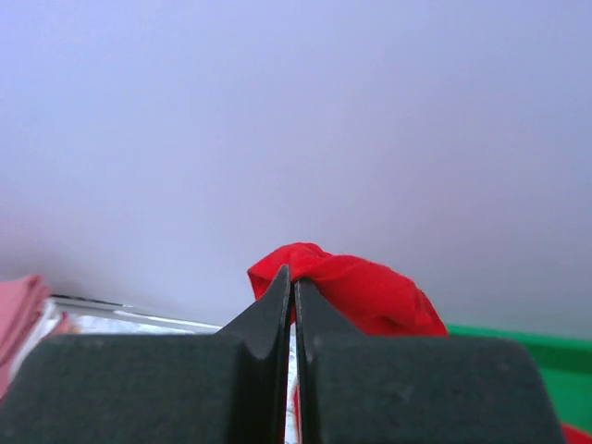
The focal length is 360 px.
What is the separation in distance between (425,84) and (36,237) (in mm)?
591

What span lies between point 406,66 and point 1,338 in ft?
2.002

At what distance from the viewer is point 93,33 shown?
30.7cm

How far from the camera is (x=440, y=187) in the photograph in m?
0.333

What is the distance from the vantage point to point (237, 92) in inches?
12.38

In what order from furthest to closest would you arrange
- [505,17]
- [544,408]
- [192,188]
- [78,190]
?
[78,190] > [192,188] > [505,17] > [544,408]

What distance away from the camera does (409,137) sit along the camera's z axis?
0.306m

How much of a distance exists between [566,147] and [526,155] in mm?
27

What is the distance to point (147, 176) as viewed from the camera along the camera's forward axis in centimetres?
41.2

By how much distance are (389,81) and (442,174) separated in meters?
0.098

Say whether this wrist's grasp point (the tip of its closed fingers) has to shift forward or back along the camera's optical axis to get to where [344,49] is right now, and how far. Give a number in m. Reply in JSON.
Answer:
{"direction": "forward", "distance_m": 0.121}

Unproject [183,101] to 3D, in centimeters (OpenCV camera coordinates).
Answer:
(-10.4, -11.5, 33.3)

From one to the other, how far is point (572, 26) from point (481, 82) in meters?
0.057

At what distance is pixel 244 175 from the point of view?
37.8 centimetres

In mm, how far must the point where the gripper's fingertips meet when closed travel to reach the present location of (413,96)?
201

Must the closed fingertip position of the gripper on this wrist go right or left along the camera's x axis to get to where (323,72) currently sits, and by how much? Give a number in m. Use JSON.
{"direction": "right", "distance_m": 0.023}

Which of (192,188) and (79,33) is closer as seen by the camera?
(79,33)

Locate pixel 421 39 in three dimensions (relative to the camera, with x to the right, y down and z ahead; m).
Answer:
(0.088, -0.131, 0.253)

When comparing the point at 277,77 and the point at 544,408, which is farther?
the point at 277,77

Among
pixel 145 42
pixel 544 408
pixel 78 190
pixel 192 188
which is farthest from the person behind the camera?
pixel 78 190

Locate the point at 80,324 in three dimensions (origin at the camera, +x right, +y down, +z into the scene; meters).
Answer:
(-0.382, 0.174, 0.639)

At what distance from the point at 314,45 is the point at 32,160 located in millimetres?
376

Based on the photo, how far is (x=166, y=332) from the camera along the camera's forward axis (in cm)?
60.4

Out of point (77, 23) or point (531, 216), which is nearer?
point (77, 23)

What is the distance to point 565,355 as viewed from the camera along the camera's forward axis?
434 mm

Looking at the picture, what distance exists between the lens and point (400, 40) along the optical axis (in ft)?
0.843

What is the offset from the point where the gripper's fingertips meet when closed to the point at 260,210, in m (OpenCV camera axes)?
(-0.039, -0.037, 0.259)
